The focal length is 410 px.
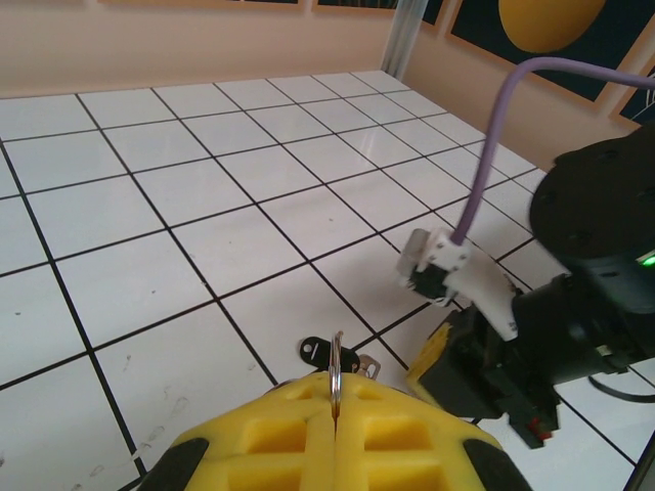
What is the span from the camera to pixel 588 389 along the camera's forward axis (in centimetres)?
35.8

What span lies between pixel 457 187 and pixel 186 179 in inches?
14.31

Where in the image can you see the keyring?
(337,363)

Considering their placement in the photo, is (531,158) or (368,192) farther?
(531,158)

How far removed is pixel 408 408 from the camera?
74 mm

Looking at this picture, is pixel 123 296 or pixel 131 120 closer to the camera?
pixel 123 296

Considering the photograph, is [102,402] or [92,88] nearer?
[102,402]

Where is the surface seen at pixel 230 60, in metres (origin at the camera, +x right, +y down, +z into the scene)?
(-0.159, -0.314, 0.677)

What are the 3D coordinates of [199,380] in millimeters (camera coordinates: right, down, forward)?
(-91, 95, 291)

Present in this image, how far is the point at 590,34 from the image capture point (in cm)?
62.9

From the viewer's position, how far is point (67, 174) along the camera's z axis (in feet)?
1.38

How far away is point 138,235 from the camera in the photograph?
0.38 m

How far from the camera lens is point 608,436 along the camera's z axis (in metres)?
0.33

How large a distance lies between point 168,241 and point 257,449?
34.0 centimetres

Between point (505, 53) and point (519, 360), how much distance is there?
69.1 centimetres

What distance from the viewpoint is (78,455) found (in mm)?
240

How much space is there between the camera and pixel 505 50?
0.73 m

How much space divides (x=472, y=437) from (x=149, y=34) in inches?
26.54
